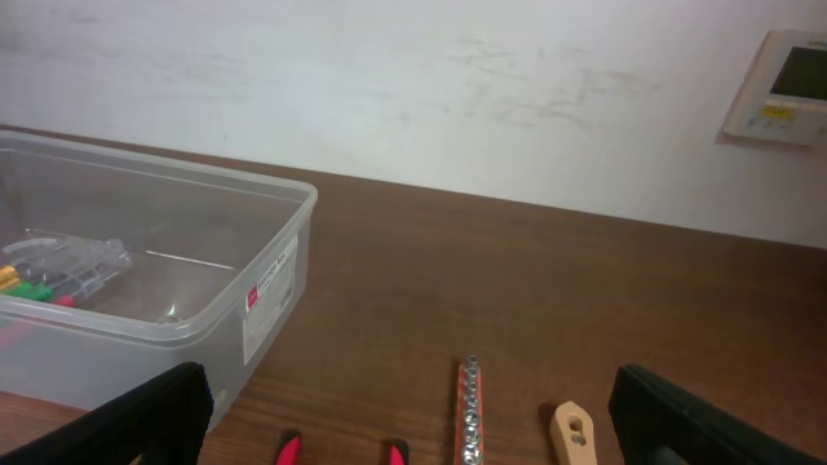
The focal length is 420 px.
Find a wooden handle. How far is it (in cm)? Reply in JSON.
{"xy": [573, 426], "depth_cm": 28.2}
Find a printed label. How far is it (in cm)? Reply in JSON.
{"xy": [268, 297], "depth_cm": 28.0}
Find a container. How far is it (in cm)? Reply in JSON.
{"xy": [185, 231], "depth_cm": 38.7}
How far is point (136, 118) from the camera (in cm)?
64.0
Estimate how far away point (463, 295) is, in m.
0.412
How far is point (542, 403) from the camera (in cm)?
30.8
